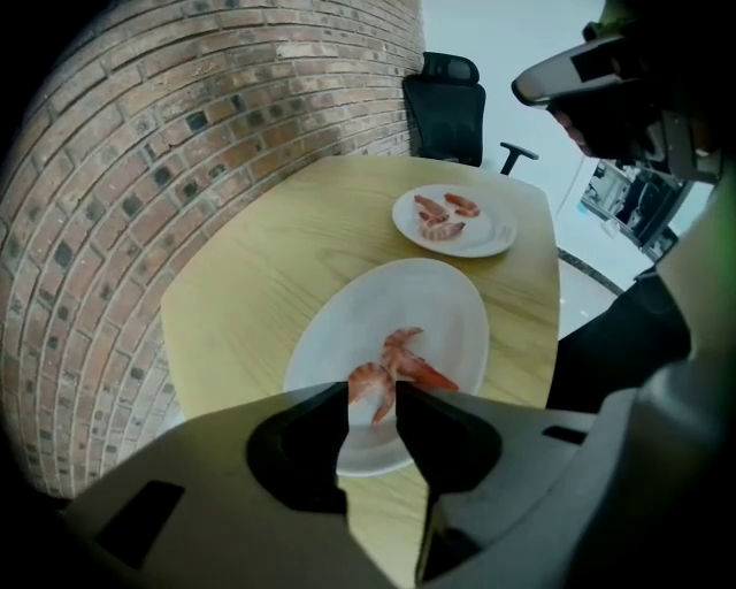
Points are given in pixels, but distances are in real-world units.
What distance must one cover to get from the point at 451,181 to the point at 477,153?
1.056m

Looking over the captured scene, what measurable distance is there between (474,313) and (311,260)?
0.179 m

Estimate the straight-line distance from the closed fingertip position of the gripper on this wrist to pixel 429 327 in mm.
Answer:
53

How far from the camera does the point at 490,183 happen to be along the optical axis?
244mm

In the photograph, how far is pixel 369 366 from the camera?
0.397 feet

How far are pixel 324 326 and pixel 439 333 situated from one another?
91mm

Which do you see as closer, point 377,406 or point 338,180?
point 377,406

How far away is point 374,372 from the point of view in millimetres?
127

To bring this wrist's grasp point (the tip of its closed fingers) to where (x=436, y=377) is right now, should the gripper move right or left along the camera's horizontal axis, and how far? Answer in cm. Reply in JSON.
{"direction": "right", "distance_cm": 3.6}

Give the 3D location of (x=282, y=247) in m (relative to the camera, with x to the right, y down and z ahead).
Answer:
(-0.125, -0.069, 0.225)

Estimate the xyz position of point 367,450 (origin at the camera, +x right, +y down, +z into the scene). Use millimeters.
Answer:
(-2, 97, 88)

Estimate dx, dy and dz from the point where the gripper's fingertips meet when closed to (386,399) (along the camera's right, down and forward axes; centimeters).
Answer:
(0.4, 2.2, 0.5)

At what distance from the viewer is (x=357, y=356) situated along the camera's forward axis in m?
0.130

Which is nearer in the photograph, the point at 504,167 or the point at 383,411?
the point at 383,411

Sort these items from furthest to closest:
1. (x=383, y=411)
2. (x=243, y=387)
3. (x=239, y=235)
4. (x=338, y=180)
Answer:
1. (x=338, y=180)
2. (x=239, y=235)
3. (x=243, y=387)
4. (x=383, y=411)

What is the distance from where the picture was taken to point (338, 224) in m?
0.229

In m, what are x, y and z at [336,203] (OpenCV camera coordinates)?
(-0.057, -0.156, 0.266)

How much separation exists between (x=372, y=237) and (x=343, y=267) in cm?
5.4

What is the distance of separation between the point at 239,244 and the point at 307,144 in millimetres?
401

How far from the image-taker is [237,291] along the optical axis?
0.197 m

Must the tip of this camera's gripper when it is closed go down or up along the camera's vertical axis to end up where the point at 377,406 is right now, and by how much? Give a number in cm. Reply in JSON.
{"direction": "down", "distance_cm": 2.4}

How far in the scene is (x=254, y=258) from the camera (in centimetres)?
22.7

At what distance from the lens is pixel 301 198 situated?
306 mm

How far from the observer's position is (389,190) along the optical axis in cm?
26.2

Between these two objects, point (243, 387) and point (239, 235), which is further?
point (239, 235)

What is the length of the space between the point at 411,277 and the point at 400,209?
0.111 meters

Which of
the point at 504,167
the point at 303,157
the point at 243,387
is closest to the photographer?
the point at 243,387
